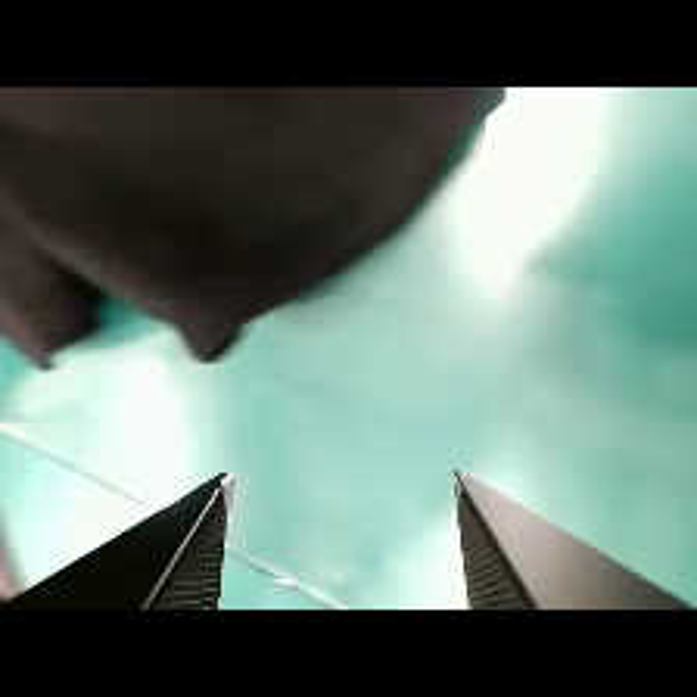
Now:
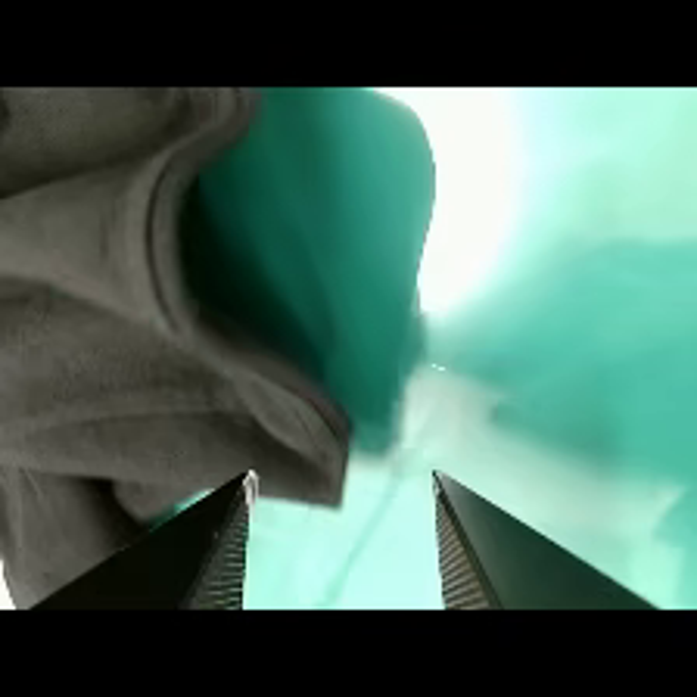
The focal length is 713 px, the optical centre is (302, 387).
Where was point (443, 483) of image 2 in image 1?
on the gripper
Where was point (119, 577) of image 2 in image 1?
on the gripper
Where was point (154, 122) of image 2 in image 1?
out of view
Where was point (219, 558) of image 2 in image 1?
on the gripper
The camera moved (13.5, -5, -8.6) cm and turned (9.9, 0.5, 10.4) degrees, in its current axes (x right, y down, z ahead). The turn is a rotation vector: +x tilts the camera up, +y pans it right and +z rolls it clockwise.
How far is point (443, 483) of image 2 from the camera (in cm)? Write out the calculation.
Same point in image 1: it moves with the camera, so can't triangulate
Depth by eye ≈ 15.6 cm
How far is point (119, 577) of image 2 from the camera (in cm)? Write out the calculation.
Same point in image 1: it moves with the camera, so can't triangulate
Depth by eye ≈ 11.3 cm
